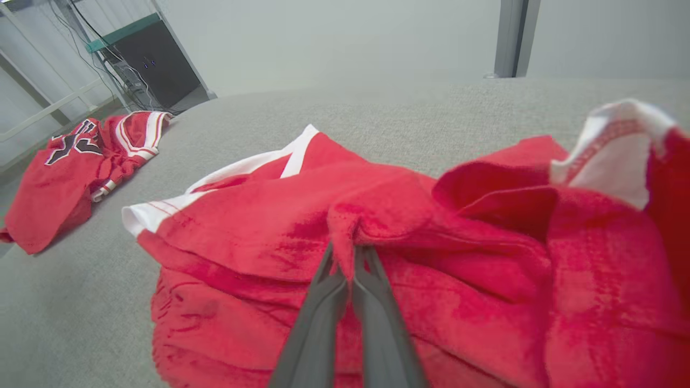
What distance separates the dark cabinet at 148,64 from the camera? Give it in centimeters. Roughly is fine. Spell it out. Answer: one hundred seventy-three centimetres
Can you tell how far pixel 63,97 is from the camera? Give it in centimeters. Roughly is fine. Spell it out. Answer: two hundred four centimetres
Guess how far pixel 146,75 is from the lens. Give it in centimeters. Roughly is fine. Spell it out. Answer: one hundred seventy-two centimetres
